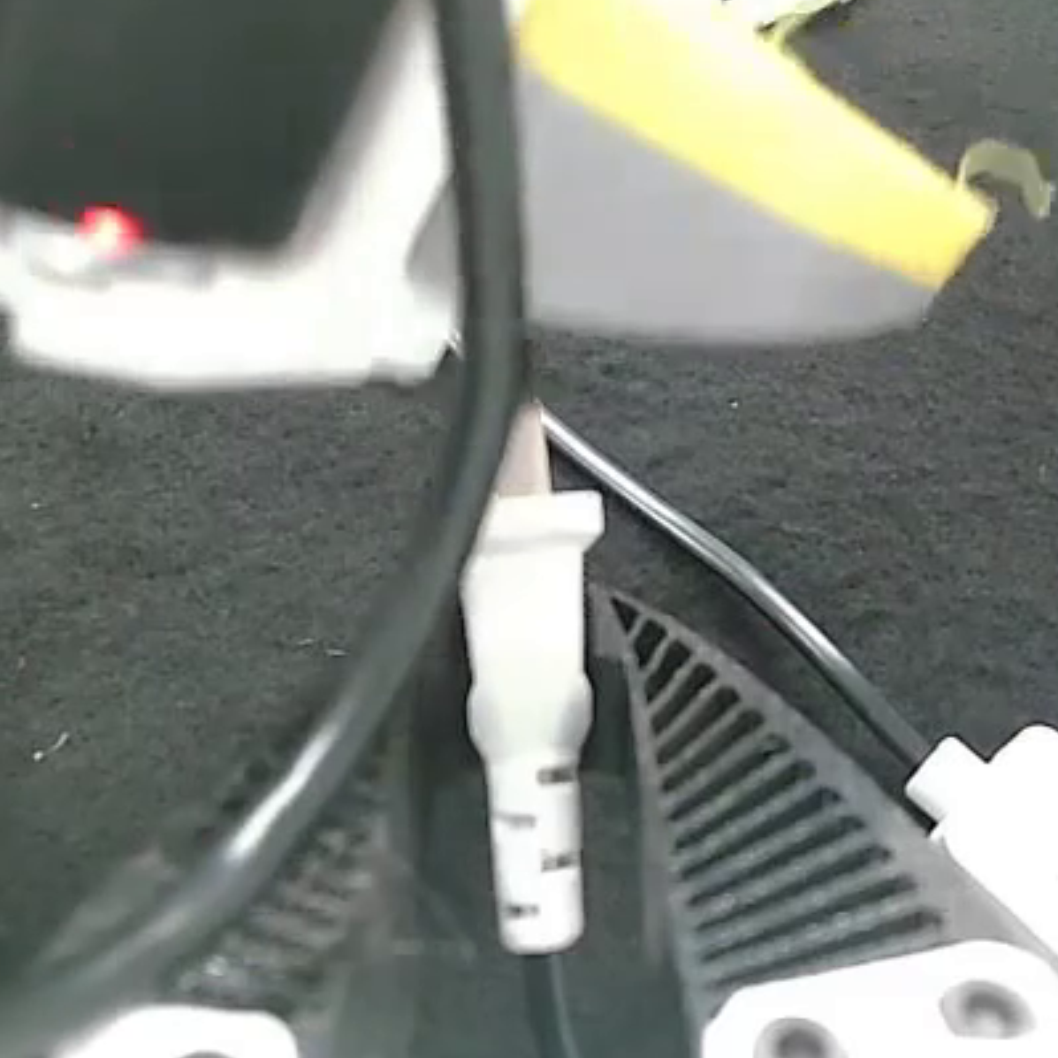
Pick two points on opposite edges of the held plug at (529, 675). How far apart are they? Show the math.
Physical span ≈ 1.1 cm
Endpoints: (471, 672), (587, 679)
Span in the image = √((587 - 471)² + (679 - 672)²) = 116 px
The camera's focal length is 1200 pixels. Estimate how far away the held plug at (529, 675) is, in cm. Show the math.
Depth = focal length × physical span / span in the image = 1200 × 1.1 / 116 = 11.4 cm
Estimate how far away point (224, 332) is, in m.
0.07
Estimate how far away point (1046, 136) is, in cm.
27.9
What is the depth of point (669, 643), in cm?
11.8
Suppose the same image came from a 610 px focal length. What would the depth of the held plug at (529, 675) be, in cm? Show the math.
Depth = focal length × physical span / span in the image = 610 × 1.1 / 116 = 5.8 cm
